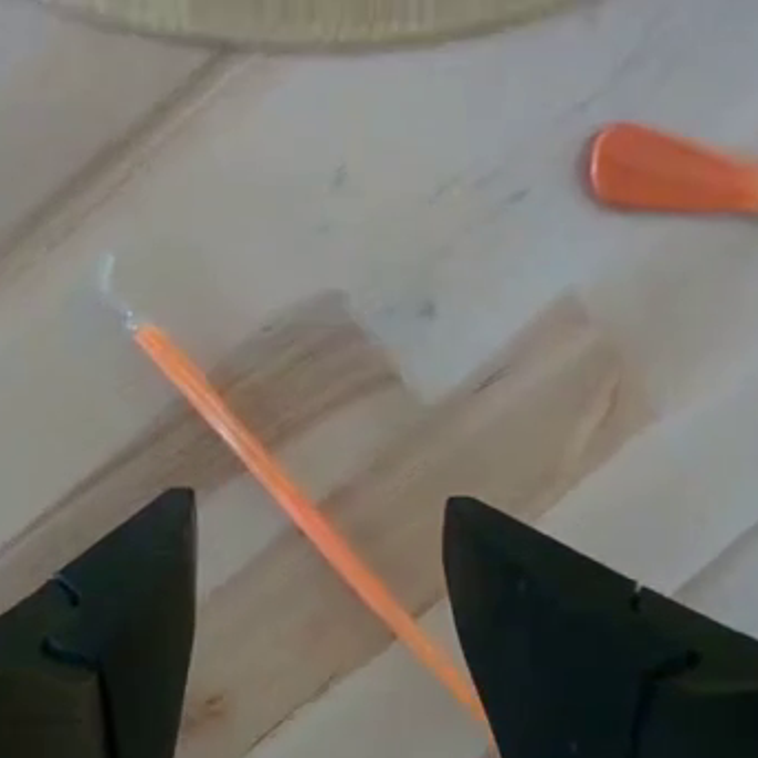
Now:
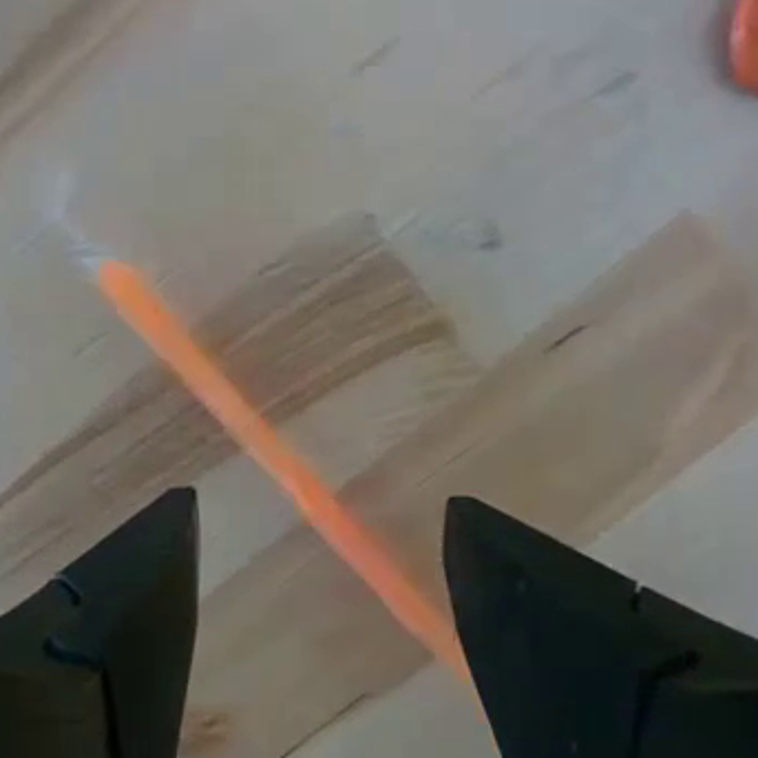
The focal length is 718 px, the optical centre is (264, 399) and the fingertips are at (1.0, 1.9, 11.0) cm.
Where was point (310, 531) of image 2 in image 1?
[299, 535]
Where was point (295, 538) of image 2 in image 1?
[285, 541]
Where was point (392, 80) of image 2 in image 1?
[354, 193]
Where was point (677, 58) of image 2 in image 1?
[555, 183]
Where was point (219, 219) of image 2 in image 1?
[227, 293]
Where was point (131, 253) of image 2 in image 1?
[158, 318]
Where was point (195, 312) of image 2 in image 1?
[208, 362]
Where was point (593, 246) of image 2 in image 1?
[504, 314]
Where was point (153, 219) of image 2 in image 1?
[177, 292]
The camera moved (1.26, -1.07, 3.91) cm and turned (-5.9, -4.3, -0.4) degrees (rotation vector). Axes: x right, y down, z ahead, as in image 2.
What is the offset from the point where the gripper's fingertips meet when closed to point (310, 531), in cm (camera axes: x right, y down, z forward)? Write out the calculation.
In image 1: (299, 535)
Lens distortion: small
Corrected for the turn = (299, 535) rotated by (5.9, 4.3, 0.4) degrees = (352, 461)
Parallax in y = 461 - 531 = -70 px
Pixels from centre = 461 - 399 = 62 px
Depth = (focal length · move down - pixels from centre · move ahead) / parallax = (718 · (-1.07) - 62 · 3.91) / (-70) = (-768.26 - 242.42) / (-70) = -1010.68 / (-70) = 14.4 cm
Right of the camera = (x - centre x) · depth / focal length = (310 - 264) · 14.4 / 718 = 0.9 cm
Down from the camera = (y - centre y) · depth / focal length = (531 - 399) · 14.4 / 718 = 2.6 cm
From the fingertips = (right, down, depth) - fingertips = (0.9, 2.6, 14.4) - (1.0, 1.9, 11.0) = (-0.1, 0.7, 3.4) cm
Between the fingers? no
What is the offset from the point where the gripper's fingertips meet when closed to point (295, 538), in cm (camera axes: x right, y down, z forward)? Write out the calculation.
In image 1: (285, 541)
Lens distortion: small
Corrected for the turn = (285, 541) rotated by (5.9, 4.3, 0.4) degrees = (338, 466)
Parallax in y = 466 - 538 = -72 px
Pixels from centre = 466 - 399 = 67 px
Depth = (focal length · move down - pixels from centre · move ahead) / parallax = (718 · (-1.07) - 67 · 3.91) / (-72) = (-768.26 - 261.97) / (-72) = -1030.23 / (-72) = 14.3 cm
Right of the camera = (x - centre x) · depth / focal length = (295 - 264) · 14.3 / 718 = 0.6 cm
Down from the camera = (y - centre y) · depth / focal length = (538 - 399) · 14.3 / 718 = 2.8 cm
From the fingertips = (right, down, depth) - fingertips = (0.6, 2.8, 14.3) - (1.0, 1.9, 11.0) = (-0.4, 0.9, 3.3) cm
Between the fingers? no
